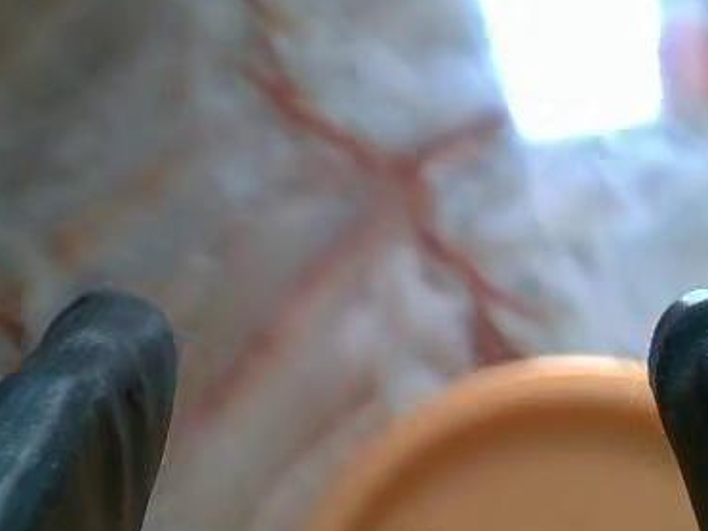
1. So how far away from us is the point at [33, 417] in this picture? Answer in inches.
The depth is 2.7 in.
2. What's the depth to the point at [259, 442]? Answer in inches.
Close to 10.2 in.
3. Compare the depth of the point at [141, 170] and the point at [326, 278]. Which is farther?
It's the point at [141, 170].
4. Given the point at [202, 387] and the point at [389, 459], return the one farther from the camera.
Probably the point at [202, 387].
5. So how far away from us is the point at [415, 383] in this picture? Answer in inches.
It's 9.9 in away.
